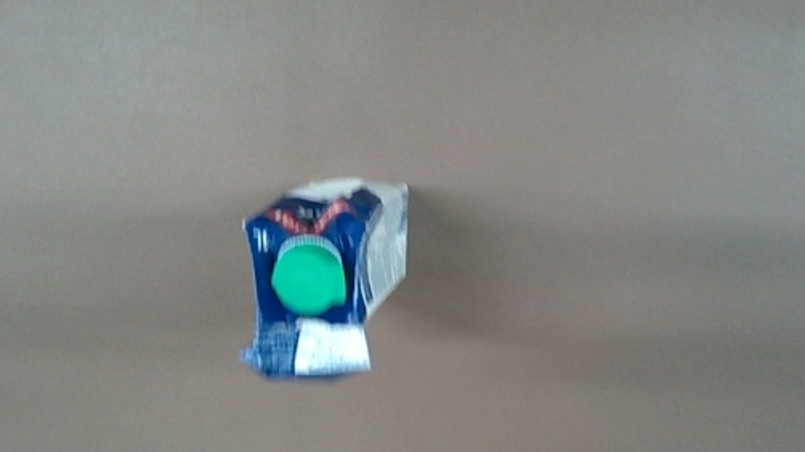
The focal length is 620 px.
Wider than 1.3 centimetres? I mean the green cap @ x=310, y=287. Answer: Yes.
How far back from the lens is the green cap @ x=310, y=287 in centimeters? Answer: 28.2
